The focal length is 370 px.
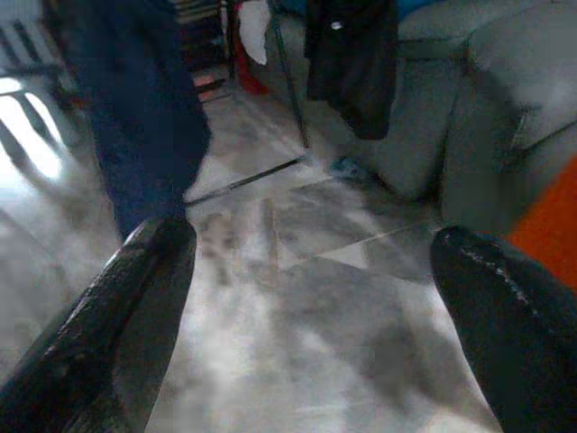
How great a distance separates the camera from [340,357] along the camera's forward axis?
0.832 meters

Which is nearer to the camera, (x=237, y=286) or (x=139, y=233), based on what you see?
(x=139, y=233)

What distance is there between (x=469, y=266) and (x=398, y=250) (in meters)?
0.977

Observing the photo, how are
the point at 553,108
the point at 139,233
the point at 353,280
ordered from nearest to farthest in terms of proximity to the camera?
the point at 139,233 < the point at 553,108 < the point at 353,280

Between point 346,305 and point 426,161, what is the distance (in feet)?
1.362

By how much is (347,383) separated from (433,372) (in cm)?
18.9

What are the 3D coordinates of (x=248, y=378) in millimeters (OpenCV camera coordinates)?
(-93, 361, 816)

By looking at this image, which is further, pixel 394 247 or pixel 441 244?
pixel 394 247

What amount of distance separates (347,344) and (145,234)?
84.2 centimetres

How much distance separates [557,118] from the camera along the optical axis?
2.044ft

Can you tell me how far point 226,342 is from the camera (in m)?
0.879

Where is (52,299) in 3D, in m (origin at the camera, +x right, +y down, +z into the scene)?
(-0.651, 0.231, 1.005)

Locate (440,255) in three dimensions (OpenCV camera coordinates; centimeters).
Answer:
(3.9, 1.0, 9.6)

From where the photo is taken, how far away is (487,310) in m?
0.076

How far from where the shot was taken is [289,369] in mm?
823

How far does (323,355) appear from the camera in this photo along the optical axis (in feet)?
2.749

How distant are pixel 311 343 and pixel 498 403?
0.828 m

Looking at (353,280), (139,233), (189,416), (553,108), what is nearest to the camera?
(139,233)

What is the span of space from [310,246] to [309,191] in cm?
23.6

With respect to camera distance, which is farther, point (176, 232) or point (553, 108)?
point (553, 108)

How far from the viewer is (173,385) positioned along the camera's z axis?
818mm

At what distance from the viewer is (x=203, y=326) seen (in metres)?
0.913

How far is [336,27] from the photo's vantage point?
2.192ft
